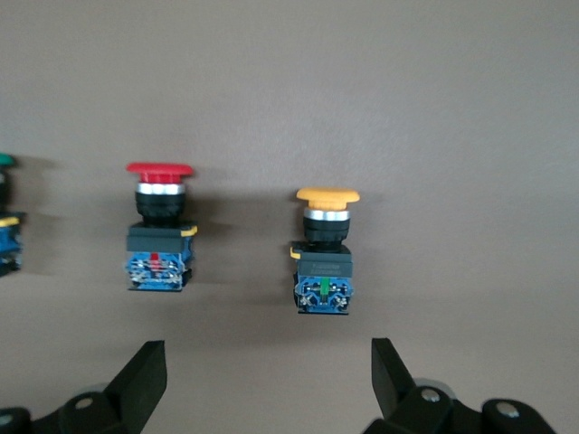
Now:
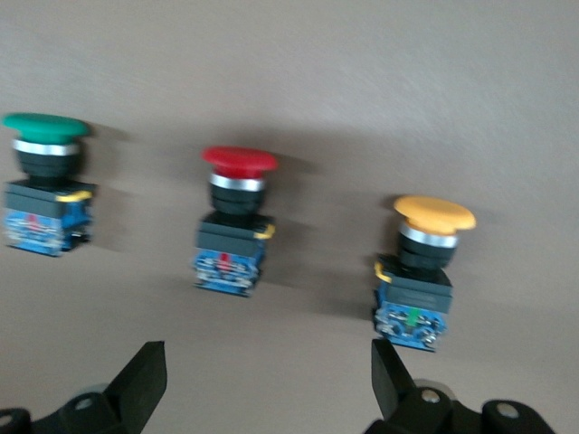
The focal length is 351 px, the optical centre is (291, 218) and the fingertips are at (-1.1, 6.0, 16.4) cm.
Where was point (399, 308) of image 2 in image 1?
[312, 280]
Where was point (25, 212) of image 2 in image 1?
out of view
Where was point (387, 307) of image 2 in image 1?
[303, 281]
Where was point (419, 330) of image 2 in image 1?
[332, 297]
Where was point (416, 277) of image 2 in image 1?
[321, 250]
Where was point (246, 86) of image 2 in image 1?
[161, 111]
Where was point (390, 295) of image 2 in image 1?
[303, 269]
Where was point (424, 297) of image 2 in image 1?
[331, 266]
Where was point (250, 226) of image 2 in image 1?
[175, 226]
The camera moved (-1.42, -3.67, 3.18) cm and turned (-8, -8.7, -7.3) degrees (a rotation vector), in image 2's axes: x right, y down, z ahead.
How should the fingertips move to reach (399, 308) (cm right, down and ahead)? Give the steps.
Same point in image 1: (312, 280)
Lens distortion: small
Corrected for the turn = (312, 280) rotated by (8, 8.7, 7.3) degrees = (361, 237)
Shift in y = 237 − 308 = -71 px
Pixels from centre = 237 − 218 = 19 px
Depth = (focal length × move down − pixels from centre × move ahead) ÷ shift = (351 × (-3.67) − 19 × 3.18) ÷ (-71) = (-1288.17 − 60.42) ÷ (-71) = -1348.59 ÷ (-71) = 19.0 cm
Right of the camera = (x − centre x) × depth ÷ focal length = (399 − 291) × 19.0 ÷ 351 = 5.8 cm
Down from the camera = (y − centre y) × depth ÷ focal length = (308 − 218) × 19.0 ÷ 351 = 4.9 cm
Offset = (right, down, depth) − fingertips = (5.8, 4.9, 19.0) − (-1.1, 6.0, 16.4) = (6.9, -1.1, 2.6) cm
Between the fingers? no
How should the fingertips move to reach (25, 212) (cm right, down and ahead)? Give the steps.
Same point in image 1: out of view, so can't triangulate
Depth ≈ 19.8 cm
Right of the camera ≈ -15.2 cm
Down from the camera ≈ -0.3 cm
Offset = (right, down, depth) − fingertips = (-15.2, -0.3, 19.8) − (-1.1, 6.0, 16.4) = (-14.1, -6.3, 3.4) cm
Between the fingers? no
